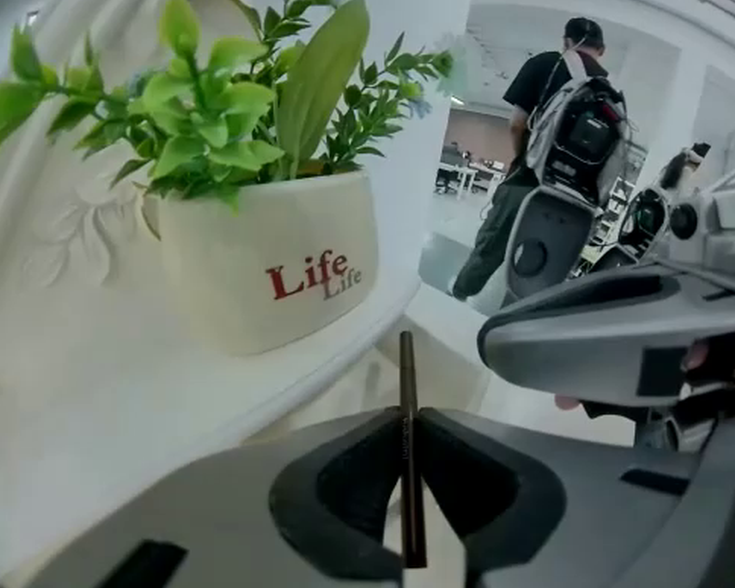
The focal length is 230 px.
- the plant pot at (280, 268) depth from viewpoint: 0.094 metres.
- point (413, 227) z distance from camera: 0.459 metres.
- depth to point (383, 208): 0.356 metres.
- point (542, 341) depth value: 0.063 metres.
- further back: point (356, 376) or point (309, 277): Point (356, 376).
